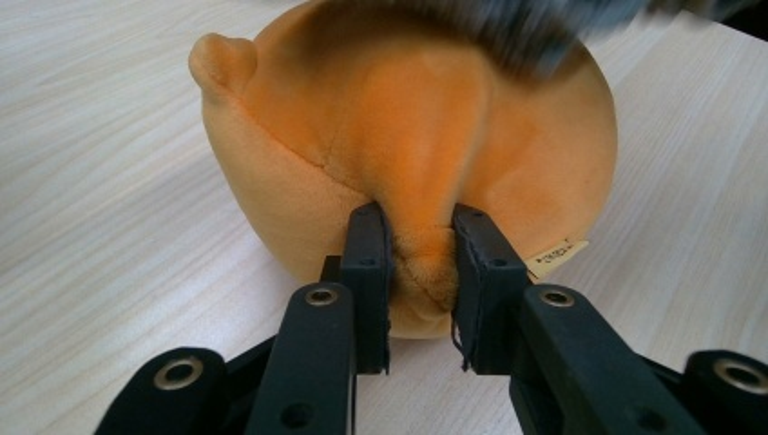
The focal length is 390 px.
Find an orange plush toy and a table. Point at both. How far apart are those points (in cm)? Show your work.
Orange plush toy: at (399, 136), depth ~ 9.1 cm
Table: at (109, 180), depth ~ 18.9 cm
Gap in the image plane ~ 13.6 cm
Depth gap = 18.9 - 9.1 = 9.8 cm
Distance = sqrt(gap in the image plane**2 + depth gap**2) = sqrt(13.6**2 + 9.8**2) = 16.8 cm
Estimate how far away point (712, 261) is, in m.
0.19
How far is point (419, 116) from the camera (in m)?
0.09
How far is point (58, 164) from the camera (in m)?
0.19
